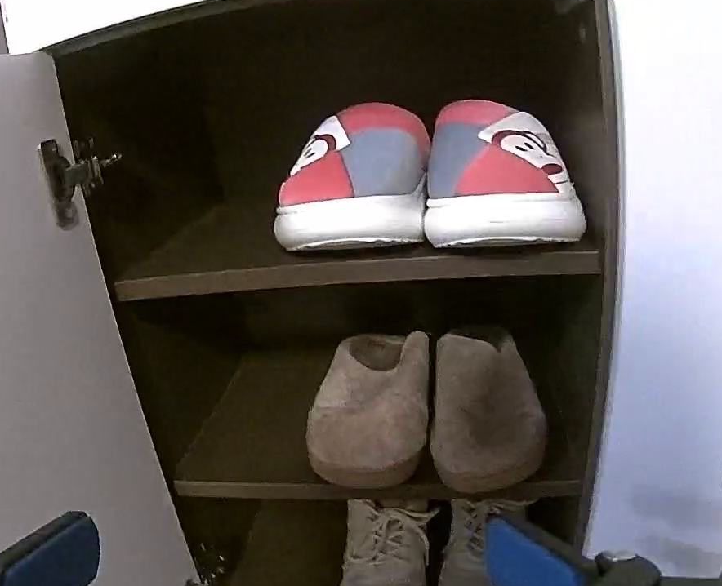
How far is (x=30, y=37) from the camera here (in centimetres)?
36.7

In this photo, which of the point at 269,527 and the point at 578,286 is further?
the point at 269,527

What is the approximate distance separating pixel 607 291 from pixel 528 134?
127 mm

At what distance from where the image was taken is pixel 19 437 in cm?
34.0

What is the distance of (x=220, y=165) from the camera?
0.703 m

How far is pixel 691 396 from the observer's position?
40.7 centimetres

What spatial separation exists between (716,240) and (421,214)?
8.09 inches

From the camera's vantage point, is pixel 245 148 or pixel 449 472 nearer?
pixel 449 472

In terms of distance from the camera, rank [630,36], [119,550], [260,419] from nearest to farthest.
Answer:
1. [630,36]
2. [119,550]
3. [260,419]

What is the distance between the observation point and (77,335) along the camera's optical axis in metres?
0.411

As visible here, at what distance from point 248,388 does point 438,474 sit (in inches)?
10.63

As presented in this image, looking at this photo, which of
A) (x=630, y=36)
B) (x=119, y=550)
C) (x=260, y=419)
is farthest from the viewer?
(x=260, y=419)

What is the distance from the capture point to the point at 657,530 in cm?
45.4

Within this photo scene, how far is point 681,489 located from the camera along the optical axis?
43.6 cm

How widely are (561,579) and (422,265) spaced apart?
335 millimetres

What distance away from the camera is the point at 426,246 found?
0.432 m

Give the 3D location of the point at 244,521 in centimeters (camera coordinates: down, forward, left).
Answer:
(28.1, 71.0, 14.1)

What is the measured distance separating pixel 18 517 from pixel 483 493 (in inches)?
14.02

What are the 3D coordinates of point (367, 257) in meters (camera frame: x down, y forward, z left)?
(-0.025, 0.431, -0.004)

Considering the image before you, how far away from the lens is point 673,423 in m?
0.417

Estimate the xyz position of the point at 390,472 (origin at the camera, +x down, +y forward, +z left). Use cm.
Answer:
(14.2, 47.8, -2.5)

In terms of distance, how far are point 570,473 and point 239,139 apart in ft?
1.644
